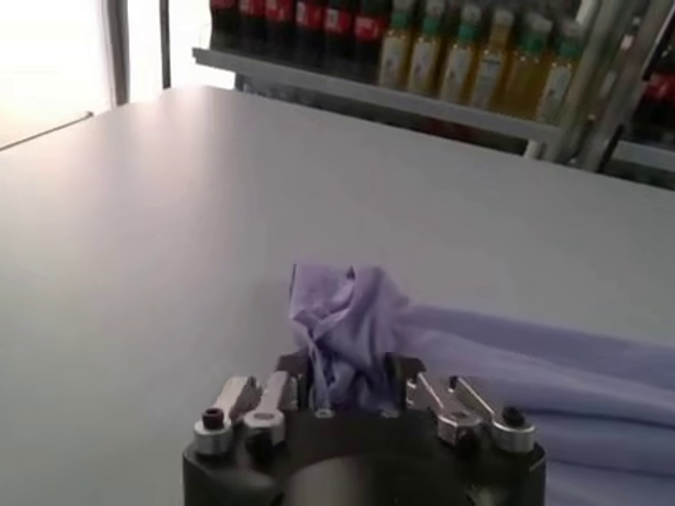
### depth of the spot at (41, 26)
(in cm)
178.4 cm.

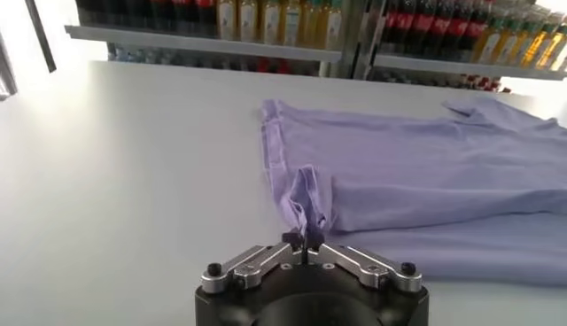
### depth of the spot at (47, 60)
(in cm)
85.7 cm.

